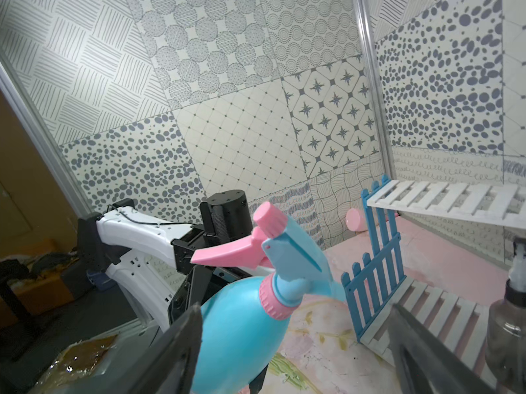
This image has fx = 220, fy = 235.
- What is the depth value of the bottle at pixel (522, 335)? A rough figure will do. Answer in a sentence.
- Seen from the camera, the bottle at pixel (522, 335) lies at a depth of 12 in.
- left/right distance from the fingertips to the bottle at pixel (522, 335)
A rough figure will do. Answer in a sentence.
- The side-to-side move that centers the gripper on the bottle at pixel (522, 335) is 12 in to the right.
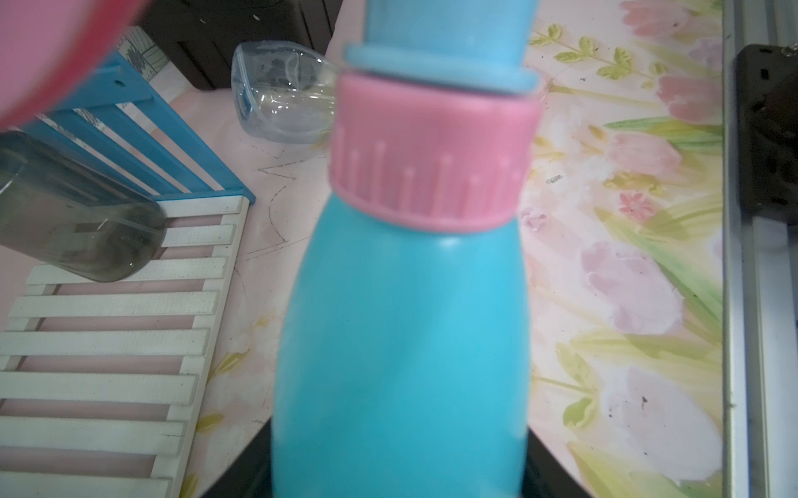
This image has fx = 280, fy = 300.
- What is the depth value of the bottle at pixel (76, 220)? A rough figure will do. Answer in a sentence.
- Seen from the camera, the bottle at pixel (76, 220) lies at a depth of 8 in.
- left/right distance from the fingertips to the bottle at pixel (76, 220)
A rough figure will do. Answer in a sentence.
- The side-to-side move that centers the gripper on the bottle at pixel (76, 220) is 10 in to the left.
